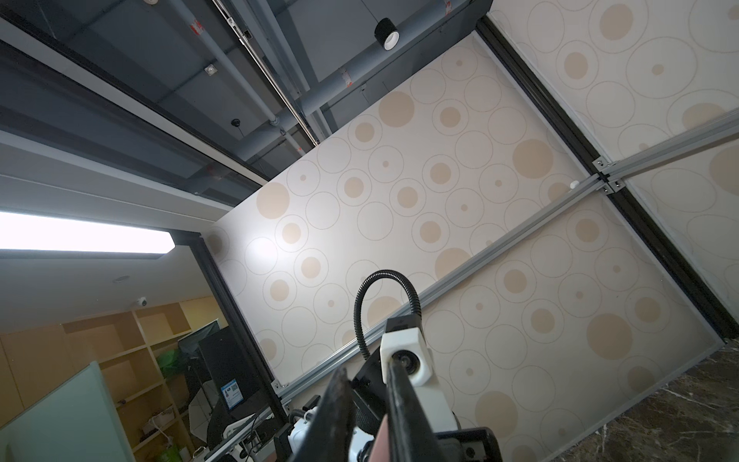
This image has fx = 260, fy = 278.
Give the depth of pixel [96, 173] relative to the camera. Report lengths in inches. Roughly 65.4 in
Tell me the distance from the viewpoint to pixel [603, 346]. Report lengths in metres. Roughly 0.644 m
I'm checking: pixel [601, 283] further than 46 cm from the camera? Yes
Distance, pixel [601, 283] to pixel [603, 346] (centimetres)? Roughly 14.4 cm
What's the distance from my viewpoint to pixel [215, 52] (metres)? Roughly 1.701 m
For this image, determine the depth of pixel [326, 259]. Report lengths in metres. Roughly 0.739 m
